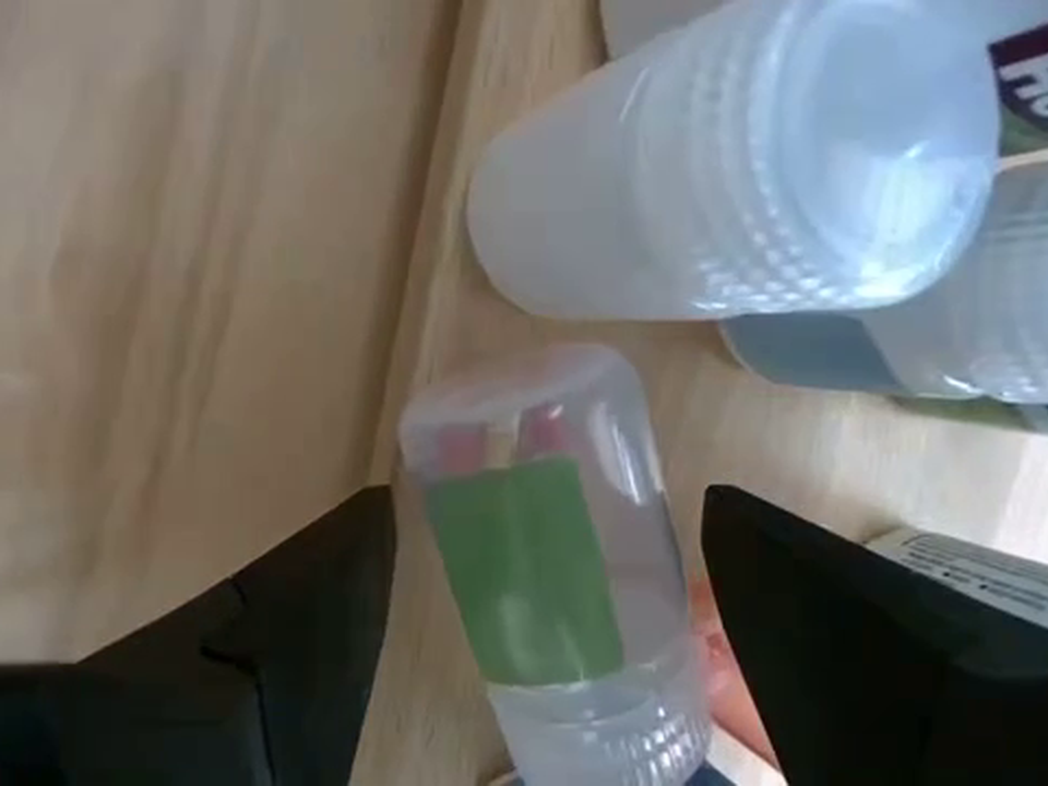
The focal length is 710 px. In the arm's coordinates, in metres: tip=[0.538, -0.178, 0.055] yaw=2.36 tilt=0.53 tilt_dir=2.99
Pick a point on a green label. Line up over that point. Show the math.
Green label: at (533, 549)
Where the gripper would land: (562, 511)
Error right in the picture ≈ -0.011 m
Error up in the picture ≈ -0.001 m
Picture right, in the arm's axes = (cos(yaw), sin(yaw)) = (cos(2.36), sin(2.36)) = (-0.710, 0.704)
Picture up, in the arm's axes = (-sin(yaw), cos(yaw)) = (-0.704, -0.710)
Move = error right × picture right + error up × picture up = -0.011 × (-0.710, 0.704) + (-0.001) × (-0.704, -0.710) = (0.009, -0.007) m
Target = tip + move = (0.538, -0.178) + (0.009, -0.007) = (0.547, -0.185) m
Distance to move = √(0.009² + (-0.007)²) = 0.011 m
Lined up before the move (within 0.02 m)? 0.011 < 0.02, so yes
